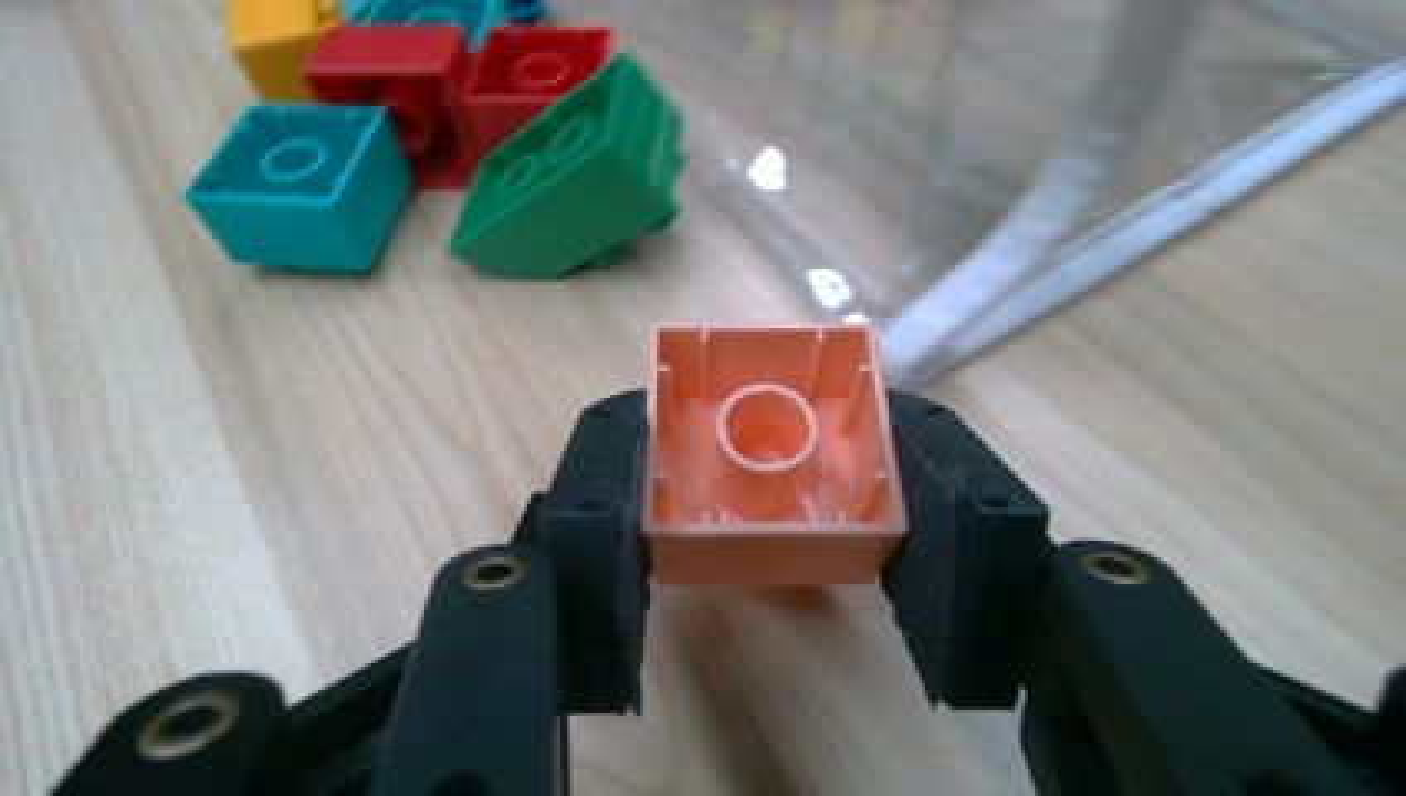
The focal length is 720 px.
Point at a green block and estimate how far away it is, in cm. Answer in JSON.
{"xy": [572, 184], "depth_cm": 13.8}
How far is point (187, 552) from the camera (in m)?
0.125
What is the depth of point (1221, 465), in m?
0.132
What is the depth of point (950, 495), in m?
0.070
